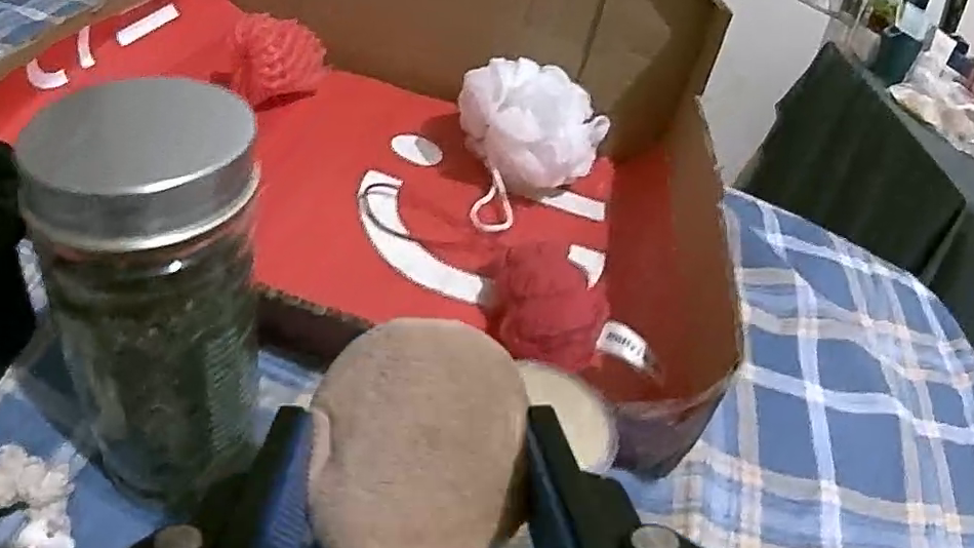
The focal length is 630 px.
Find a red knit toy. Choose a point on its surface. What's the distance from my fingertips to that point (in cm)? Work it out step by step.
Where the fingertips would meet: pixel (417, 438), depth ≈ 12.9 cm
Red knit toy: pixel (544, 314), depth ≈ 24.6 cm
Forward = object depth − fingertip depth = 24.6 − 12.9 = 11.7 cm
Right of the fingertips ≈ 5.2 cm
Down from the fingertips ≈ -1.7 cm
Straight-line distance = √(forward² + right² + down²) = √(11.7² + 5.2² + (-1.7)²) = 12.9 cm
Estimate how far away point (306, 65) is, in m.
0.381
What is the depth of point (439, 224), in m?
0.324
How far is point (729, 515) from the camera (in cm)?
21.9
